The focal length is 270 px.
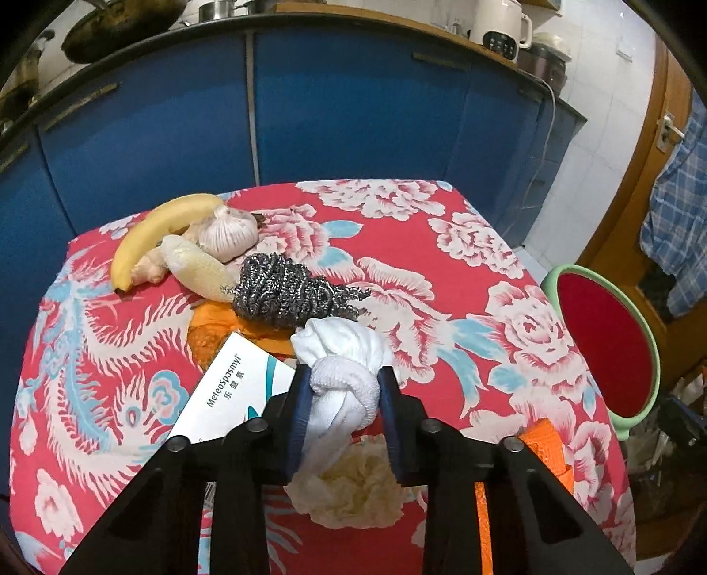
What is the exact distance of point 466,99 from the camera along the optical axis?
0.452m

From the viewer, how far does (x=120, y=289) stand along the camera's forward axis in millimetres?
173

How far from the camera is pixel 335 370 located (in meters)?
0.107

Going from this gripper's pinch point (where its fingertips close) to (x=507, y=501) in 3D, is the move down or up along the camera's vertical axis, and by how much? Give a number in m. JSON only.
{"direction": "down", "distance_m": 0.017}

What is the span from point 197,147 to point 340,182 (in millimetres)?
253

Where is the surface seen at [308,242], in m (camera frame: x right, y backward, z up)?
(-0.035, -0.238, 0.054)

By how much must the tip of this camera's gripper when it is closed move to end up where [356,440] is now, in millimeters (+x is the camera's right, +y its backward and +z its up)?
(5, -4, -40)

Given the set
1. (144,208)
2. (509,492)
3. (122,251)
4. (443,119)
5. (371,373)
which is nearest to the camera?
(509,492)

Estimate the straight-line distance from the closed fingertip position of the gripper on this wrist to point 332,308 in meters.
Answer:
0.042

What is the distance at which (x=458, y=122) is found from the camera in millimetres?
500

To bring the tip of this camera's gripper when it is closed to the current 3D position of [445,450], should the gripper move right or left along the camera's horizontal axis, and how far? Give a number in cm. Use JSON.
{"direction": "right", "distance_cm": 2.8}

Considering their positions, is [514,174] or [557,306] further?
[514,174]

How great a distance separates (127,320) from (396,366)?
21.3 centimetres

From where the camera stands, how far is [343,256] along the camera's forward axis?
229 millimetres

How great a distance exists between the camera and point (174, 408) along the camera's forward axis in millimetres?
135

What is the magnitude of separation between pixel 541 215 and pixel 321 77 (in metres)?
1.192

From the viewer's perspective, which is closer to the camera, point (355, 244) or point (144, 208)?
point (355, 244)

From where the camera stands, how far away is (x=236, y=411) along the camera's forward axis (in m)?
0.114

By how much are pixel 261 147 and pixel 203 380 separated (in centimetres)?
41.9

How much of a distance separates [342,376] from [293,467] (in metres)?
0.043

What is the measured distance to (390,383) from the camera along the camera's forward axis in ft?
0.348

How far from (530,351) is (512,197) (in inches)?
35.43

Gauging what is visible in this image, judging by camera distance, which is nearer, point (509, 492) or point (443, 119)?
point (509, 492)

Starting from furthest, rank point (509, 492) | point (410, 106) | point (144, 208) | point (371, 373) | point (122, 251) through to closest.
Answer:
point (410, 106), point (144, 208), point (122, 251), point (371, 373), point (509, 492)

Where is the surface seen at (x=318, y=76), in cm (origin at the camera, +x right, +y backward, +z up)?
(-4.7, -33.1, 36.8)

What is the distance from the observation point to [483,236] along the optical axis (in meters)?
0.271

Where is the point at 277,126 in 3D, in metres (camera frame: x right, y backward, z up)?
(-0.116, -0.376, 0.294)
